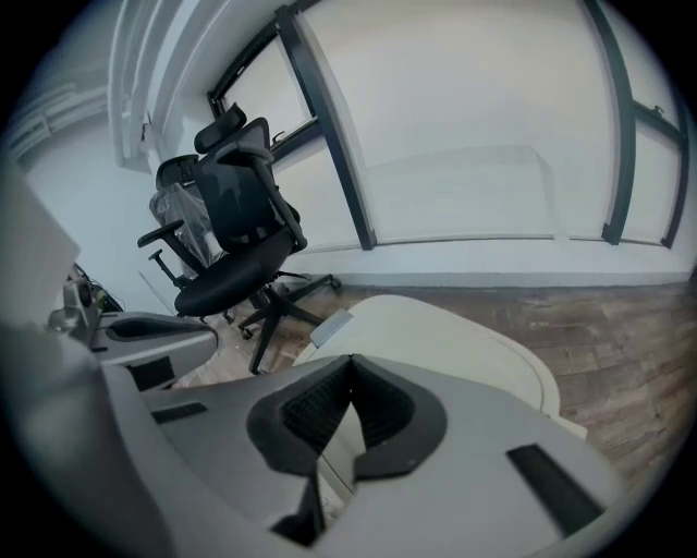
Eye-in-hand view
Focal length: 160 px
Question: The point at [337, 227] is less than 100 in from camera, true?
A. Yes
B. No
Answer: A.

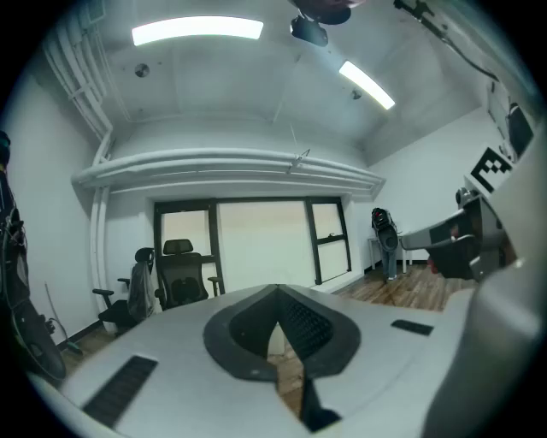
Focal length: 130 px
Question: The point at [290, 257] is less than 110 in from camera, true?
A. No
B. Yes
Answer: B.

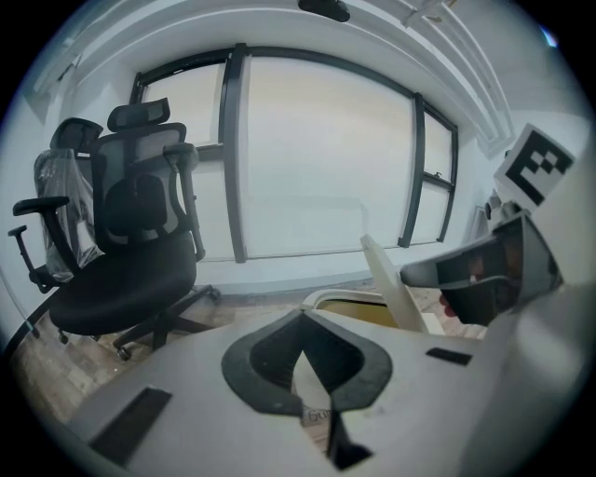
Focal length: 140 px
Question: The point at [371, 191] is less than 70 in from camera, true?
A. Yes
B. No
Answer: A.

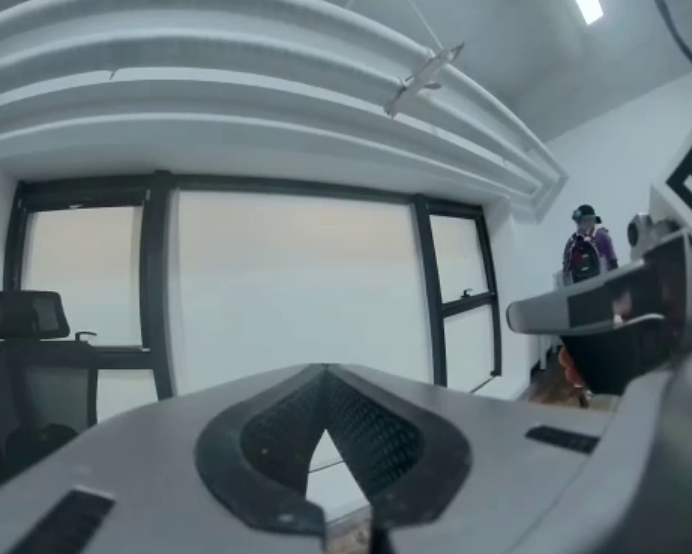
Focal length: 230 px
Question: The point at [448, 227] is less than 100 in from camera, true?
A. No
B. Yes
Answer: B.

